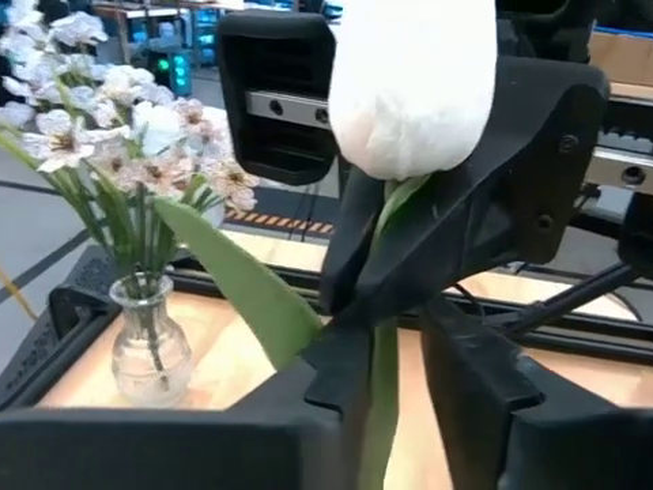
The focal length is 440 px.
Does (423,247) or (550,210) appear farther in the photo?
(550,210)

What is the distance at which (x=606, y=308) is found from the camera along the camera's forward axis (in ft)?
2.129

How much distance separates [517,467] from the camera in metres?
0.055

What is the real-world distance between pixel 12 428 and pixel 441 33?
88 millimetres

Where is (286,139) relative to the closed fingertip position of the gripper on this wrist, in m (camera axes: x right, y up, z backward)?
(-0.033, 0.061, -0.064)

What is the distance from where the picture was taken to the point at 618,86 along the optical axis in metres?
2.035

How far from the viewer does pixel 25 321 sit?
1.926 m

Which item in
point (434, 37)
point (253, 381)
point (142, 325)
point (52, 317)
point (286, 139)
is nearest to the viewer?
point (434, 37)

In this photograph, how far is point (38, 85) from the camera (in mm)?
320

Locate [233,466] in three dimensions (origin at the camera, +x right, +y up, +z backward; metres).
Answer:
(-0.007, -0.018, -0.035)

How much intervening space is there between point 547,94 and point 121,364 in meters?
0.428

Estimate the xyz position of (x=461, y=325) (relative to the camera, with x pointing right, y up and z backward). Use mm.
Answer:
(27, -16, -85)

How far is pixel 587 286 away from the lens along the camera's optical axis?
530mm

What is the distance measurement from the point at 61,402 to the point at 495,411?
50.5 cm

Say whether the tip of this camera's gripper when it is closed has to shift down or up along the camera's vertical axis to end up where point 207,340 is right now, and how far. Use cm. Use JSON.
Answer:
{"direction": "down", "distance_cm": 9.7}

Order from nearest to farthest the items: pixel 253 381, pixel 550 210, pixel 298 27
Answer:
pixel 550 210, pixel 298 27, pixel 253 381

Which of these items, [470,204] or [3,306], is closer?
[470,204]

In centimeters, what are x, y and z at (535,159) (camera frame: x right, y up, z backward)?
(5.4, 2.2, -11.0)

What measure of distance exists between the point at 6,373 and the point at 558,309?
3.164ft

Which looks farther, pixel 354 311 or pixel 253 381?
pixel 253 381

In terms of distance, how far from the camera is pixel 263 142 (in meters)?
0.176

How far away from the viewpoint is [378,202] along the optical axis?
0.101 metres

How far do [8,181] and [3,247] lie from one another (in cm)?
92.1

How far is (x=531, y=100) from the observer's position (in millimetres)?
103

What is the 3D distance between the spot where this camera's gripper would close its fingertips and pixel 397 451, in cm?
37.2

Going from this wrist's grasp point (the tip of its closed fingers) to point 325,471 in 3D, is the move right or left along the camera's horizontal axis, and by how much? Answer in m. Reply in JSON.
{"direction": "left", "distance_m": 0.018}

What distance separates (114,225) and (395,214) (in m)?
0.311
